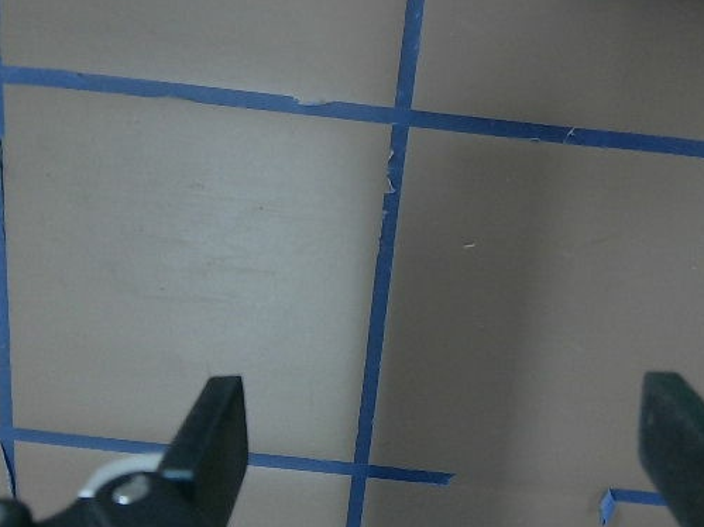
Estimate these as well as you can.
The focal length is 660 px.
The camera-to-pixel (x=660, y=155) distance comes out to 0.378 m.
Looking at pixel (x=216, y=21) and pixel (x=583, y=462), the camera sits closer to pixel (x=216, y=21).
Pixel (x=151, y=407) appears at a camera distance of 0.448 m.
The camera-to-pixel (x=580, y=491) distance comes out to 0.446 m.
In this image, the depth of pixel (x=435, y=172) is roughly 0.390 m.
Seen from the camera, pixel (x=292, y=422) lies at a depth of 0.445 m.
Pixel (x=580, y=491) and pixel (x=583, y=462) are 0.022 m apart.
